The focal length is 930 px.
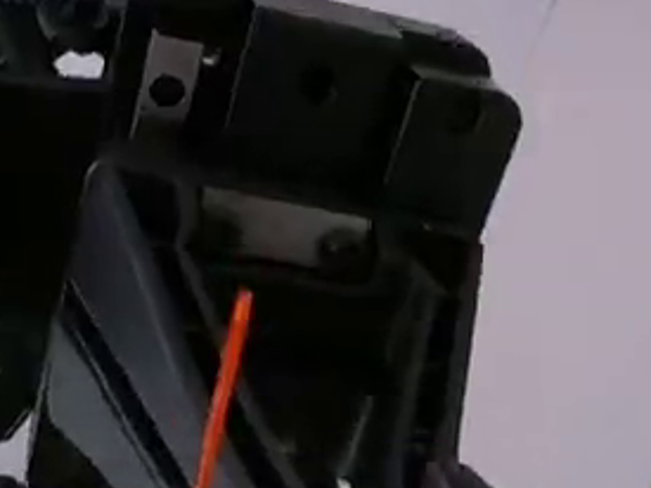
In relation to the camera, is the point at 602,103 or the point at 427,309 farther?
the point at 602,103

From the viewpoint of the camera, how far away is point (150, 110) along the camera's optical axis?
156 mm

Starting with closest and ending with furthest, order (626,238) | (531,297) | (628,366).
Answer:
(628,366), (626,238), (531,297)

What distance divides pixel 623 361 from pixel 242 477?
1.975 ft

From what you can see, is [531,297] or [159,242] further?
[531,297]

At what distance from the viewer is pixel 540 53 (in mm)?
948

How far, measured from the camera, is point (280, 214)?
147 millimetres

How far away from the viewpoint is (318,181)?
161mm

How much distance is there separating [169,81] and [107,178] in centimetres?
2.4

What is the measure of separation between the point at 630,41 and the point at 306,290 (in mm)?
744

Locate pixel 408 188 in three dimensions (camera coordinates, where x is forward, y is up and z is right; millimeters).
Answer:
(157, 9, 13)

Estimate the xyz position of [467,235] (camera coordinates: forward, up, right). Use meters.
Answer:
(0.159, 0.002, 0.023)

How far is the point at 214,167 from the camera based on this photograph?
154 millimetres

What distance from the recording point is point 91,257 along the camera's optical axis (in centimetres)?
14.6

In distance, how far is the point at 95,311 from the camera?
14.4 centimetres

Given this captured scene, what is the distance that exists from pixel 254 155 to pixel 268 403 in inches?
1.63

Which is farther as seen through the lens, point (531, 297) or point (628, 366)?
point (531, 297)

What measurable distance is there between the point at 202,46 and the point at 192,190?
27 mm

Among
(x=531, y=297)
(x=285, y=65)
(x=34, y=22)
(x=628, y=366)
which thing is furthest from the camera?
(x=531, y=297)

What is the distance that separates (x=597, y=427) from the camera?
26.27 inches

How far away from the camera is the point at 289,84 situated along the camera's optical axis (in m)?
0.154

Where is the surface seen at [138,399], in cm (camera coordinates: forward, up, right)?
(13.5, -2.3, -2.7)
